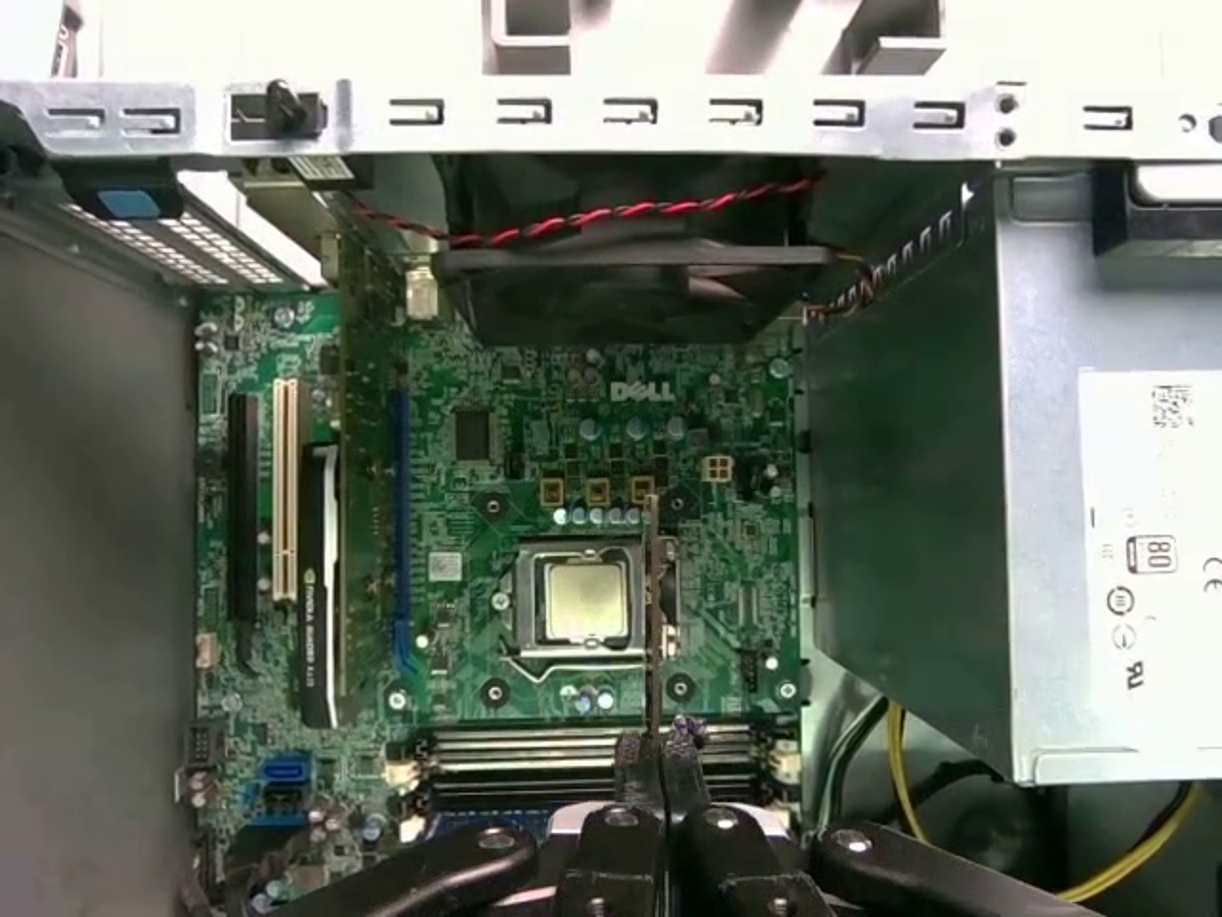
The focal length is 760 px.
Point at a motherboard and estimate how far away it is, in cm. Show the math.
Pixel: (430, 501)
Edges: (199, 571), (797, 593)
Size in pixels = sqrt((797 - 199)**2 + (593 - 571)**2) = 598 px
Physical size ~ 24.3 cm
Depth = focal length * physical size / size in pixels = 760 * 24.3 / 598 = 30.9 cm
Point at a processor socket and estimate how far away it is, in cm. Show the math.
Pixel: (579, 591)
Edges: (579, 539), (579, 656)
Size in pixels = 656 - 539 = 117 px
Physical size ~ 4.7 cm
Depth = focal length * physical size / size in pixels = 760 * 4.7 / 117 = 30.5 cm
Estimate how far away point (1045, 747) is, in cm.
17.1
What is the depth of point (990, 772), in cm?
32.2
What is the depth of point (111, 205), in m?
0.183
